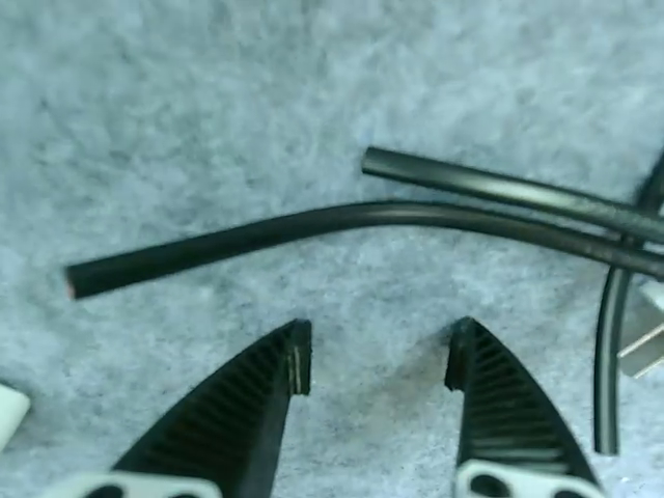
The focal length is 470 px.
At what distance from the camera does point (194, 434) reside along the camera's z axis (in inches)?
3.52
